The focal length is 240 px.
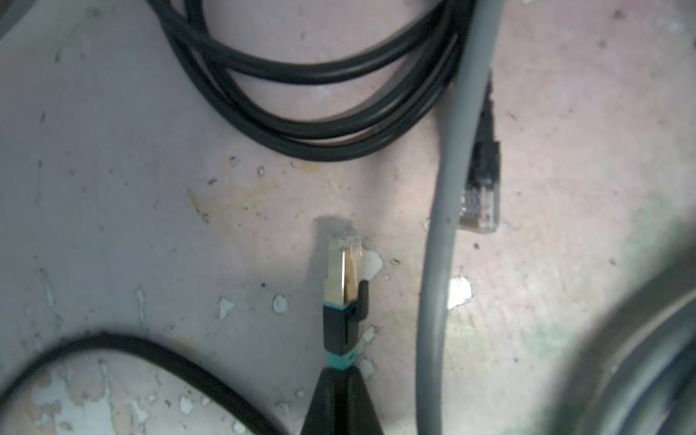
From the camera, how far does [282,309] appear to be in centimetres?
9.6

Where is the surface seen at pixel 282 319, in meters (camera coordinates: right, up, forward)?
(-0.023, -0.031, 0.097)

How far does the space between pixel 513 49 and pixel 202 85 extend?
10.2 cm

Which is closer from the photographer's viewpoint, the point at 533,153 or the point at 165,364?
the point at 533,153

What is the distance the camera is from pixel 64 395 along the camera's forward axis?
0.114m

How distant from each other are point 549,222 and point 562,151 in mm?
22

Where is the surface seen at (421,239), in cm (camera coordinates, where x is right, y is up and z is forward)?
(2.9, -0.2, 8.7)

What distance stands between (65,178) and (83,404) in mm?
98

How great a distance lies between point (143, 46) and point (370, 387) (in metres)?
0.145

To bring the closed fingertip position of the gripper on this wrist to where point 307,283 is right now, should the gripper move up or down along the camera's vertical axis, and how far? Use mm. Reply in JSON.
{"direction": "up", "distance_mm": 33}

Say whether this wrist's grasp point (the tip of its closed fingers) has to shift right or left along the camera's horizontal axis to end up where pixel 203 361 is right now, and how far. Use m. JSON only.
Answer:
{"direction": "left", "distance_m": 0.057}

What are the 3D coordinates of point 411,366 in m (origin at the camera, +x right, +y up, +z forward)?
(0.028, -0.047, 0.094)

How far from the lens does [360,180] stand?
86 mm

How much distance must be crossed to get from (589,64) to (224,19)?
0.118 metres

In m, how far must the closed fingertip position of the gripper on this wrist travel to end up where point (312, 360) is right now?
0.011

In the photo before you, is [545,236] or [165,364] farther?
[165,364]

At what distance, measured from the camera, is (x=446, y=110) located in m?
0.080

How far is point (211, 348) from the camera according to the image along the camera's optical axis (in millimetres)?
102

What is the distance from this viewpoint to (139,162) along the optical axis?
0.307 ft

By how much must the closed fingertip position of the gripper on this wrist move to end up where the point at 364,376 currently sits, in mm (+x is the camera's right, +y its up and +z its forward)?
(10, -1, 1)

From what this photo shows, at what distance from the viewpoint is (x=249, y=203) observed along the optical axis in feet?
0.300

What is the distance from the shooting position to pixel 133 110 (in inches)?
3.58

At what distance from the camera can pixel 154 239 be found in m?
0.098

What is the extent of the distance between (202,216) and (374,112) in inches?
2.84
